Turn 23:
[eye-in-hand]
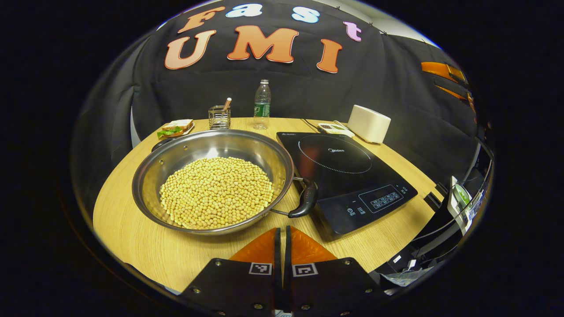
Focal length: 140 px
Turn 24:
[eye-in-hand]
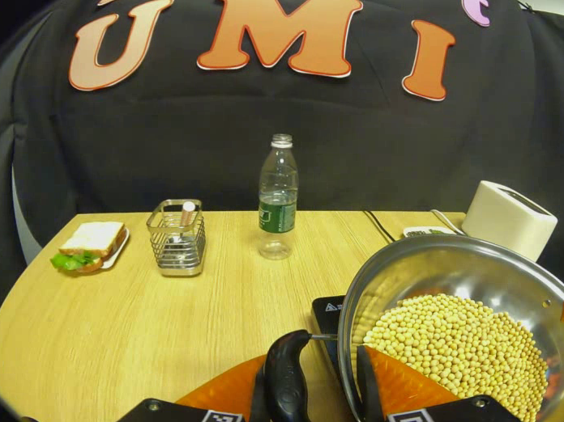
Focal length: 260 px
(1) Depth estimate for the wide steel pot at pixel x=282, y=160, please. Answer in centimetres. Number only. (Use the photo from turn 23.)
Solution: 24.6
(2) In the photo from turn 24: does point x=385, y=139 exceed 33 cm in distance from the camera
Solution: yes
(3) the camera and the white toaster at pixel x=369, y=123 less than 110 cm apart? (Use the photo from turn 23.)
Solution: yes
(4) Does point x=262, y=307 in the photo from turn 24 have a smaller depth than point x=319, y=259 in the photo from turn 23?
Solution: no
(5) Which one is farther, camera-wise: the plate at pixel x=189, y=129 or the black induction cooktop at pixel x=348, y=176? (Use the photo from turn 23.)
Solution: plate
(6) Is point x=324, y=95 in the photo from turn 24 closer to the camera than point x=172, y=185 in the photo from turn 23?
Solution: no
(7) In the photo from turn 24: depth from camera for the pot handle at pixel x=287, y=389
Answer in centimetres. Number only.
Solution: 9.2
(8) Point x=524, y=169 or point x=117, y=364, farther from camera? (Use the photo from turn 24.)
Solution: point x=524, y=169
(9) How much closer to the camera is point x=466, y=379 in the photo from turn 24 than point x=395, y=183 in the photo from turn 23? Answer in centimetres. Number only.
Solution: 11.3
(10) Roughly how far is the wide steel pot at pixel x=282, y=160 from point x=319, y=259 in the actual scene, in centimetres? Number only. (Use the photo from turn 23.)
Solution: 18.9
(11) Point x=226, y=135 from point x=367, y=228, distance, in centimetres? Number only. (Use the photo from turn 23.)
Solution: 37.5
